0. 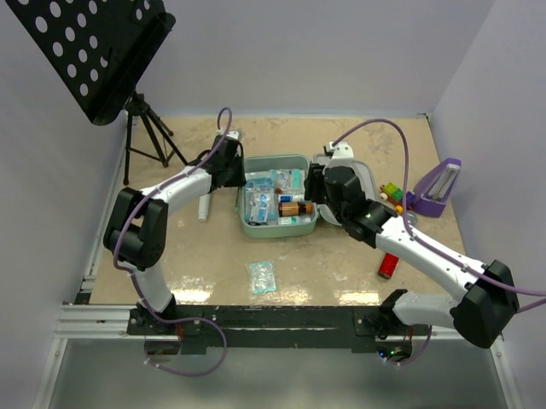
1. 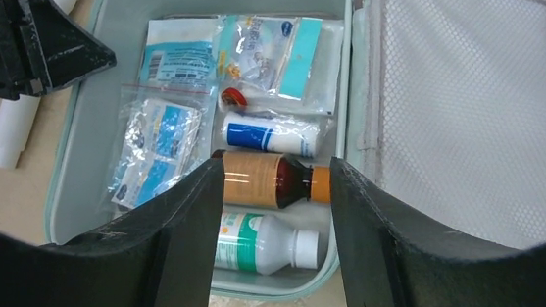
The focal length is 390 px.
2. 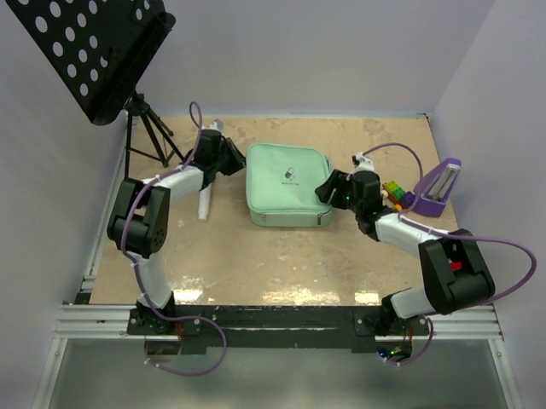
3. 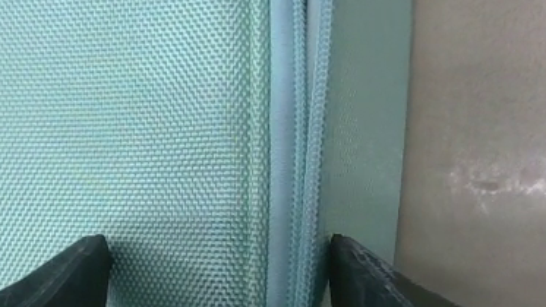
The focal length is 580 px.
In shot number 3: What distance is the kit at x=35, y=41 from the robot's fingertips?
2.9 inches.
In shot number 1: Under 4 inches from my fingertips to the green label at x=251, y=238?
No.
